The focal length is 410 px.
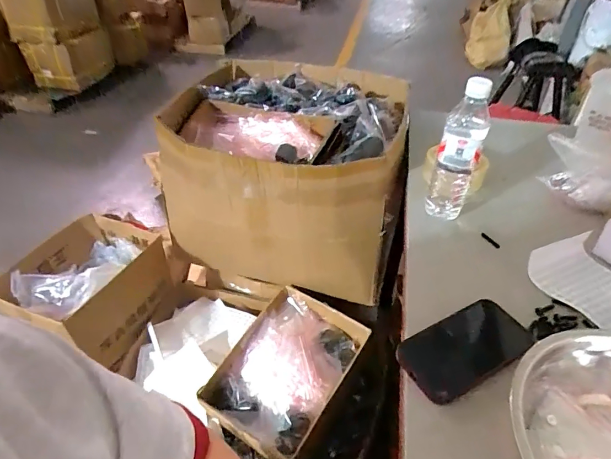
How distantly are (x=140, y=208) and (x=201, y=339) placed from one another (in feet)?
4.377

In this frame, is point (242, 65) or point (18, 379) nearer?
point (18, 379)

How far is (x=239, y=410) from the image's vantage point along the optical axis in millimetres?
828

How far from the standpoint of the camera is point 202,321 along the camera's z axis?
42.07 inches

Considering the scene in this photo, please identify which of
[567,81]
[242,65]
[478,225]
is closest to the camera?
[478,225]

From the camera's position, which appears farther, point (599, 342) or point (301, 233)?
point (301, 233)

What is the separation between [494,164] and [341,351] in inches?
20.09

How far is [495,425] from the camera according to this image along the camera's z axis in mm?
421

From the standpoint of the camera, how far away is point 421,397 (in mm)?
462

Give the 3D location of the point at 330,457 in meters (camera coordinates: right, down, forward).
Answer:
(0.050, 0.455, 0.818)

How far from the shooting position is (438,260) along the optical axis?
679 mm

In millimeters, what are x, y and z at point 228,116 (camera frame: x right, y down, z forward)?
(-190, -280, 1013)

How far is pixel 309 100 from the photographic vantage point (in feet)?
3.305

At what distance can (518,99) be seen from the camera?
7.511 feet

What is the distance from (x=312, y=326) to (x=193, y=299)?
0.368 metres

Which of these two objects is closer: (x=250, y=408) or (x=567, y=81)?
(x=250, y=408)

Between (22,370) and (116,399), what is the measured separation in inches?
3.03

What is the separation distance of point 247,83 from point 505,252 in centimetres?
78.4

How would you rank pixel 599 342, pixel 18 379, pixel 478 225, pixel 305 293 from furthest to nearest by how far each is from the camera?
pixel 305 293, pixel 478 225, pixel 599 342, pixel 18 379

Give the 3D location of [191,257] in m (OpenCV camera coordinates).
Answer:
(-0.298, 0.073, 1.073)

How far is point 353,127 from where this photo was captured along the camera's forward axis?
902 mm

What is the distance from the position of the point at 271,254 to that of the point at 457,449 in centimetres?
60.3

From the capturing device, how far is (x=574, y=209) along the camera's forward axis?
0.683 metres
